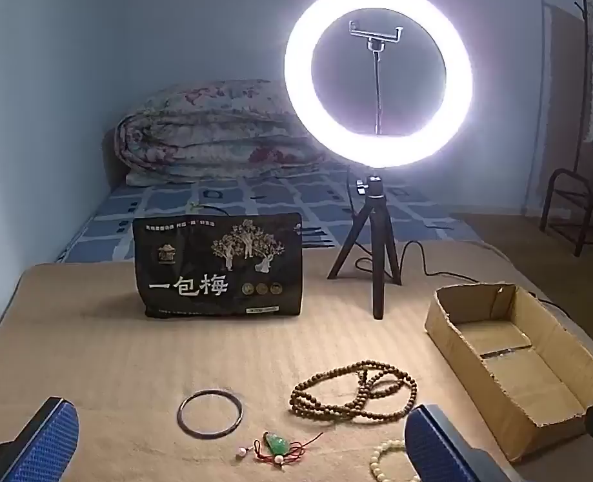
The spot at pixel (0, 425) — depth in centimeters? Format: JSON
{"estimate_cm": 31.8}

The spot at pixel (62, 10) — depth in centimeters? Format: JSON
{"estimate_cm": 75.5}

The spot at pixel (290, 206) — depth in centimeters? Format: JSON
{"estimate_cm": 105.5}

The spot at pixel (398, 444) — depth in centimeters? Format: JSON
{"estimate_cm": 35.5}

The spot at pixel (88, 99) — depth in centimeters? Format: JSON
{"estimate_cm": 99.8}

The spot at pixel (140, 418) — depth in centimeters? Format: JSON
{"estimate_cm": 36.9}

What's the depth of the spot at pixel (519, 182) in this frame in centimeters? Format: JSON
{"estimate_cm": 207.2}

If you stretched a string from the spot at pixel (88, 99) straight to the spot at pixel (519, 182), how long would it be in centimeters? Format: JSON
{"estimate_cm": 219.3}

